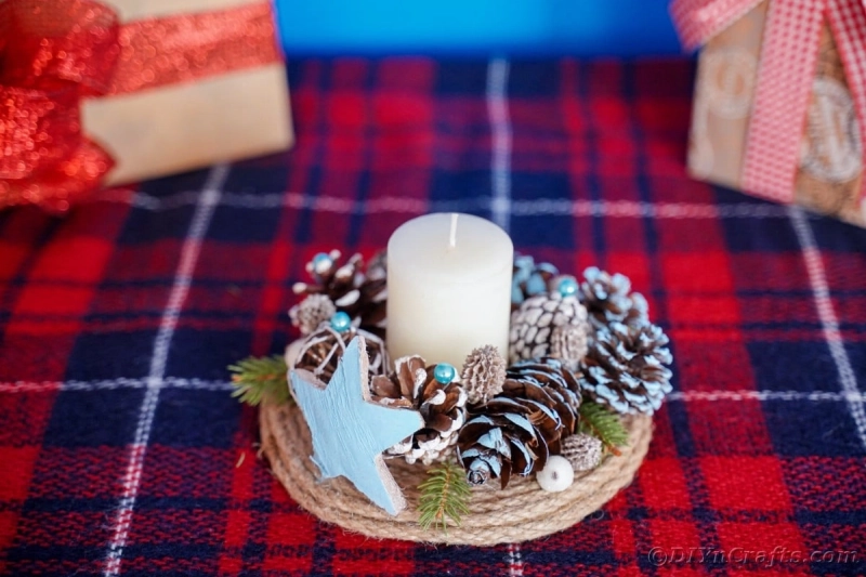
<question>Before I do anything, I need to know how wide the christmas centerpiece wreath at <464, 417> is. I need it in centimeters. Digits only.</question>
<answer>19.0</answer>
<question>Do you know how wide the brown pine cone at <428, 404> is (centimeters)? Digits only.</question>
<answer>4.4</answer>
<question>Give me the width of the pine cone at <520, 423>, please. I need it in centimeters. Digits only.</question>
<answer>3.8</answer>
<question>How far do you reckon the light blue star at <354, 428> is from the pine cone at <520, 423> (centimeters)? Digits only.</question>
<answer>7.5</answer>
<question>Determine the physical width of the white pillar candle at <448, 288>. I need it in centimeters. Digits only.</question>
<answer>5.7</answer>
<question>From end to end, how long is the pine cone at <520, 423> (centimeters)? Digits only.</question>
<answer>6.7</answer>
